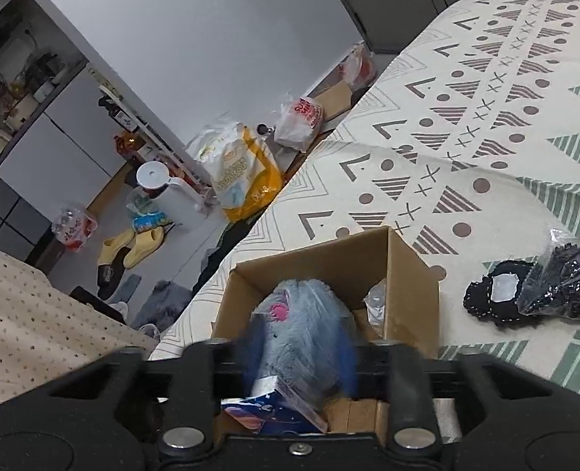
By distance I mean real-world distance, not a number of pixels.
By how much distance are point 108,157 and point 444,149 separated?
7.428 feet

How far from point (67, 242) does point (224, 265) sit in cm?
201.2

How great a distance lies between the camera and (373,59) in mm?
1531

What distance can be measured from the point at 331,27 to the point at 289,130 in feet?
1.707

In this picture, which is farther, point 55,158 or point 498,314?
point 55,158

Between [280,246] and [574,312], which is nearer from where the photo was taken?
[574,312]

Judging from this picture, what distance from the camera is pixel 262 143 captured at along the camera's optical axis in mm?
1253

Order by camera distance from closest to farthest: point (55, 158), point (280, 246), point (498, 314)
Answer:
1. point (498, 314)
2. point (280, 246)
3. point (55, 158)

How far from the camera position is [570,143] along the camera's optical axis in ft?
0.970

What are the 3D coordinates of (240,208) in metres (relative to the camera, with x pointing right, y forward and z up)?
(-0.162, 1.285, 0.089)

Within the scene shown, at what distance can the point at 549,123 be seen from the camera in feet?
1.061

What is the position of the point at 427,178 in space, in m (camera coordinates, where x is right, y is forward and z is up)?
(0.137, 0.375, 0.057)

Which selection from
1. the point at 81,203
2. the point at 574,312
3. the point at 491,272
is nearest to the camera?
the point at 574,312

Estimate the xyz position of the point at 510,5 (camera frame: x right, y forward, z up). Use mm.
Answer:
(335, 459, 353)

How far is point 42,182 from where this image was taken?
2.028 meters

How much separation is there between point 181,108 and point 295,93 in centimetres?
45.3

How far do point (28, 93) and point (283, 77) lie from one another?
65.49 inches

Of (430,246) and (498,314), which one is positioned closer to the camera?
(498,314)

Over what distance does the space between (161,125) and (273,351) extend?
3.905 feet

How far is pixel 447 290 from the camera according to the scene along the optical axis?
0.304 meters

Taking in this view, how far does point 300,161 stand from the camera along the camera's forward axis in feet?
4.450

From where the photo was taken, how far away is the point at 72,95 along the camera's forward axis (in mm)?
1962

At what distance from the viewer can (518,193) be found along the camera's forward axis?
29.5 centimetres
